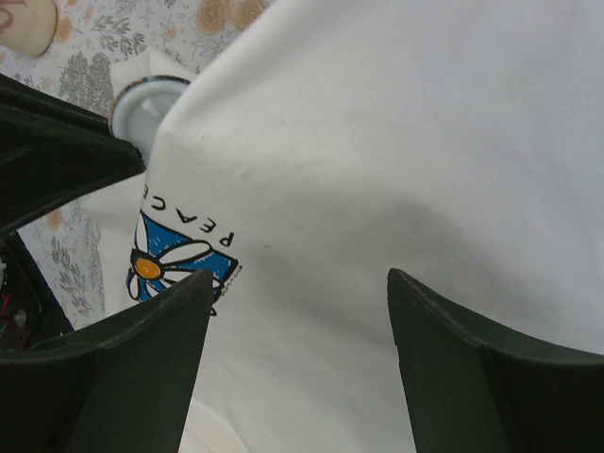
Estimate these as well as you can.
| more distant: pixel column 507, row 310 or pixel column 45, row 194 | pixel column 507, row 310 |
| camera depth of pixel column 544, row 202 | 18.7 centimeters |
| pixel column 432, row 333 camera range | 9.7 centimeters |
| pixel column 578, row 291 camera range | 17.8 centimeters |
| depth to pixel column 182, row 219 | 16.6 centimeters |
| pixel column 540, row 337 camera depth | 18.4 centimeters |
